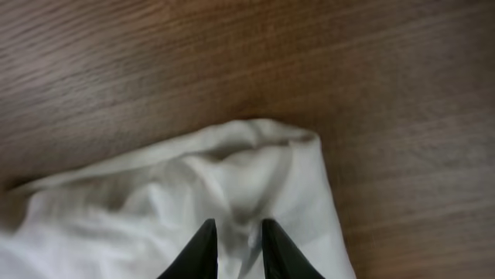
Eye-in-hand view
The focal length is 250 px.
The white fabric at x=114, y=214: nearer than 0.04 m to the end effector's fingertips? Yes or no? No.
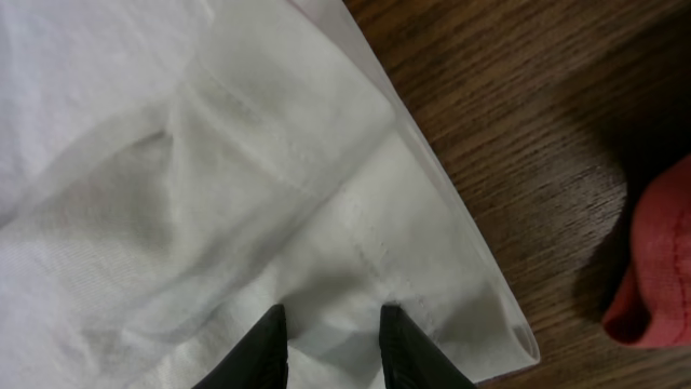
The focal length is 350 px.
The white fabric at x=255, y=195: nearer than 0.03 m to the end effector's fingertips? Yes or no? No.
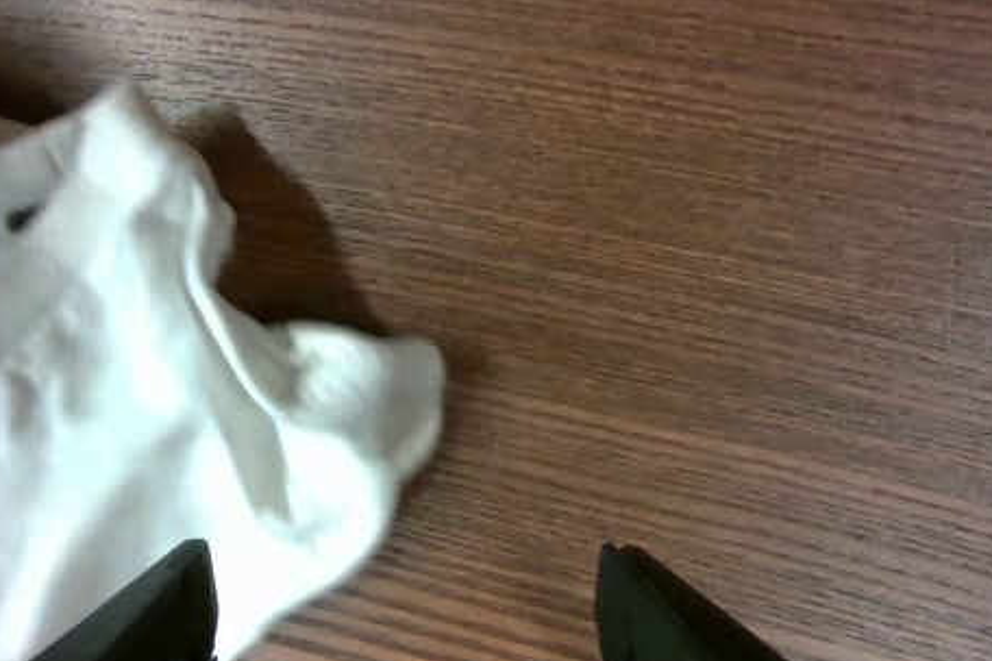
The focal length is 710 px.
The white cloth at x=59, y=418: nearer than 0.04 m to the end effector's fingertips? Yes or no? No.
